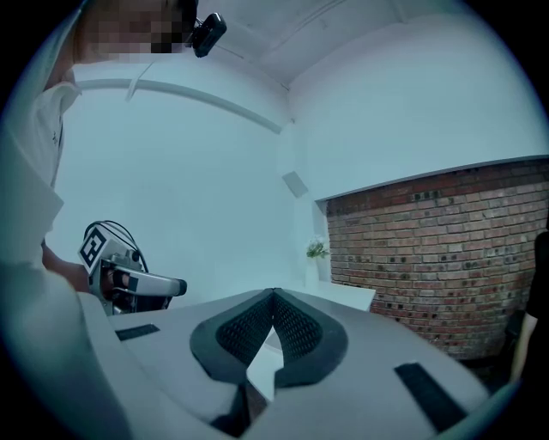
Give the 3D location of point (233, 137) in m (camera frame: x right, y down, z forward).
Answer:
(-0.282, -0.564, 0.776)

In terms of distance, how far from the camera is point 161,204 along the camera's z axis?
19.24 inches

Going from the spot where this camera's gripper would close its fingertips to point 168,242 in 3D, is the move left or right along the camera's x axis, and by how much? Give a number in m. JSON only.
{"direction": "left", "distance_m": 0.487}

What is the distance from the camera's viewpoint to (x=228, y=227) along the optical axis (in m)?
0.70

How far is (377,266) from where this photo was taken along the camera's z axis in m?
0.73

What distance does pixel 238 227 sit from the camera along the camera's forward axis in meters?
0.74

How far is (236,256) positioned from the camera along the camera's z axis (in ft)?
2.32

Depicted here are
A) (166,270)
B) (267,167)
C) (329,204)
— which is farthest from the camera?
(329,204)

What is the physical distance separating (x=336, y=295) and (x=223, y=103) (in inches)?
57.69

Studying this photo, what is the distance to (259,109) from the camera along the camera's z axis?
0.88 m

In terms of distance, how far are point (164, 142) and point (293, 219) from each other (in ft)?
3.25

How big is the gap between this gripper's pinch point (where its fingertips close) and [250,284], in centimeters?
72.8

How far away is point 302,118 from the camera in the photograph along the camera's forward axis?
106.6 centimetres

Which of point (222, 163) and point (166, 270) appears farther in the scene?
point (222, 163)

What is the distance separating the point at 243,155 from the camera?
0.81m

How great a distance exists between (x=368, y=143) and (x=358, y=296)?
0.94 metres

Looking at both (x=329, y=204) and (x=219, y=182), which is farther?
(x=329, y=204)

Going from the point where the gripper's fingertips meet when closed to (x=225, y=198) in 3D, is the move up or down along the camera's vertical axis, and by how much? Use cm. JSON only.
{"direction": "up", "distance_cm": 17.7}

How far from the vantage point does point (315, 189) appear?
995mm

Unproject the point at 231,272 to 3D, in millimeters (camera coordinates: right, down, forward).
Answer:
(-245, 296, 673)

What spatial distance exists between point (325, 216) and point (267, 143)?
0.78 m

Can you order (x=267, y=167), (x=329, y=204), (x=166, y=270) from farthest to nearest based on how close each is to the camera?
1. (x=329, y=204)
2. (x=267, y=167)
3. (x=166, y=270)

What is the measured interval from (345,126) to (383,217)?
0.71m

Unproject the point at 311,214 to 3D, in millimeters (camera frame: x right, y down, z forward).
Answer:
(279, -40, 964)

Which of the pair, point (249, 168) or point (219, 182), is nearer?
point (219, 182)

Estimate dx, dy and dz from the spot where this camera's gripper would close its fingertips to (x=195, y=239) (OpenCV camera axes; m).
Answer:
(-0.390, 0.044, 0.475)

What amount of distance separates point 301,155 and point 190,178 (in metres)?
0.84
